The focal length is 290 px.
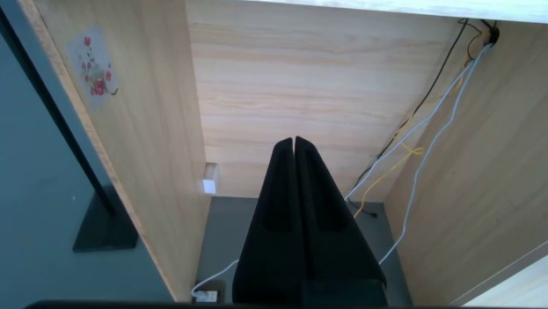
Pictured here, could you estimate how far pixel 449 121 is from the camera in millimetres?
826

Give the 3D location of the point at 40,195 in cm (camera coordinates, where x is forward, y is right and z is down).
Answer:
(105.0, -84.3, 14.9)

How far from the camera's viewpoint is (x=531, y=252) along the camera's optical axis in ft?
1.862

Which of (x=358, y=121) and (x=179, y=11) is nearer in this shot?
(x=179, y=11)

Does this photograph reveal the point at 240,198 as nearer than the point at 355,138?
No

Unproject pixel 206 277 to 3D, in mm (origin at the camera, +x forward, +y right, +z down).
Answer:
(974, -226, 414)

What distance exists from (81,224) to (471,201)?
1.193 m

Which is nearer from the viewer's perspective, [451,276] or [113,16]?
[113,16]

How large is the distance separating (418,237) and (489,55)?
556 mm

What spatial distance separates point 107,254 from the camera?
0.949 m

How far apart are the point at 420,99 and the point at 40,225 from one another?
4.243 ft

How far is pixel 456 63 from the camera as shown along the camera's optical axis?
76.5 centimetres

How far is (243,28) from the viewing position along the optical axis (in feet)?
2.345

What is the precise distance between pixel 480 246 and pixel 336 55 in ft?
1.907

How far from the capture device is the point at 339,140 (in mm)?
978

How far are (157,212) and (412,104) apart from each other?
75.6cm

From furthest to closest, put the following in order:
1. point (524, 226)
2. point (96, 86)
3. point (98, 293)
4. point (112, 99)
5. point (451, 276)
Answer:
point (98, 293), point (451, 276), point (524, 226), point (112, 99), point (96, 86)

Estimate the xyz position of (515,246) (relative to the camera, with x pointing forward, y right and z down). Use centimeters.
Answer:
(60.3, 49.9, 18.9)

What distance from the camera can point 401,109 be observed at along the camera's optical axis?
2.926 ft

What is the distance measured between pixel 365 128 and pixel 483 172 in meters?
0.344

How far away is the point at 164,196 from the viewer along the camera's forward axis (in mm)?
617

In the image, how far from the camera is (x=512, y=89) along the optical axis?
0.638m

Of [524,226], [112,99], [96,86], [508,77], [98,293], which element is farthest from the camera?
[98,293]
